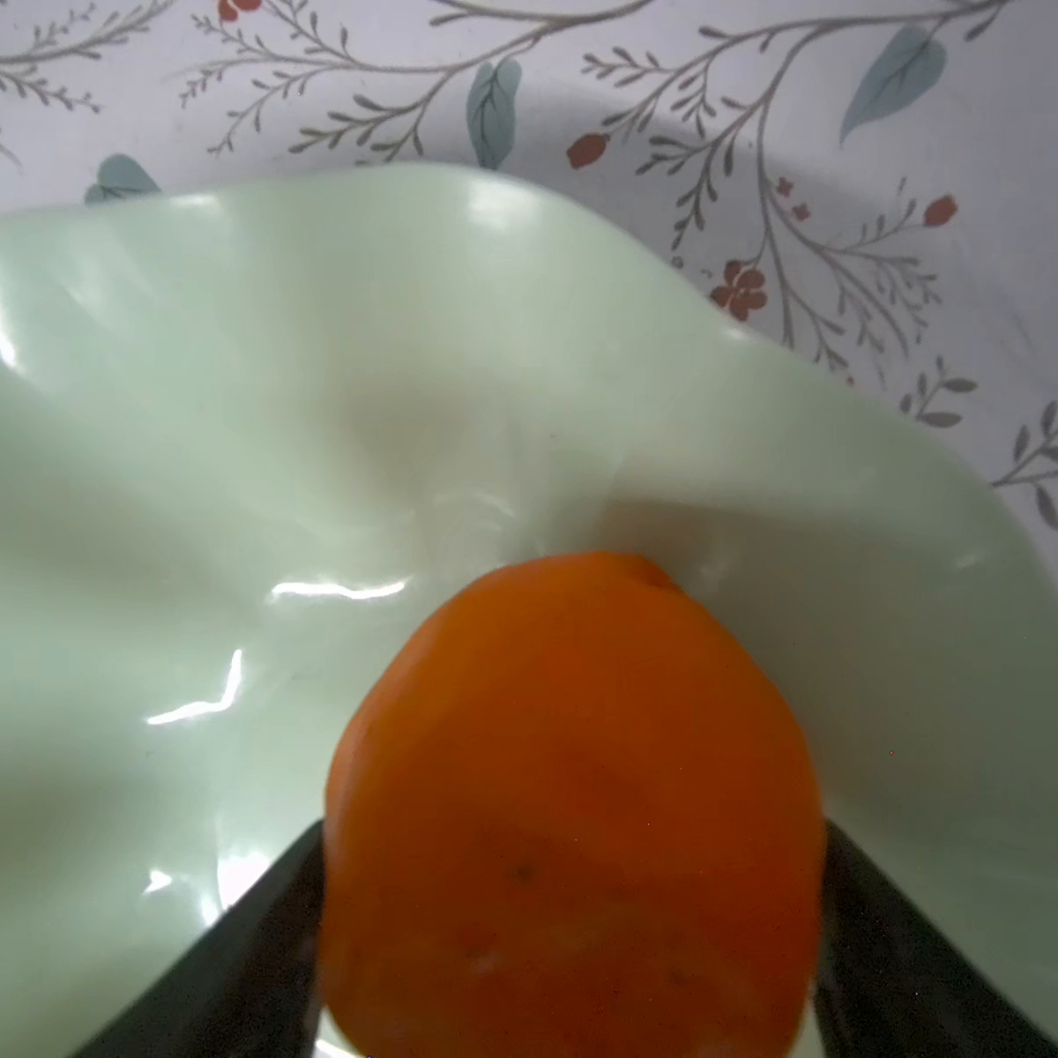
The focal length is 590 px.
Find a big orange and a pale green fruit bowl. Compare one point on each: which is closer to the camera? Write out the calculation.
Big orange: at (573, 733), depth ≈ 7.3 cm
Pale green fruit bowl: at (126, 458), depth ≈ 10.0 cm
Comparison: 7.3 < 10.0
Answer: big orange
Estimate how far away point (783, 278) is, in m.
0.140
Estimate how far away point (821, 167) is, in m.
0.140
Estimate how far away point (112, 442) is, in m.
0.098
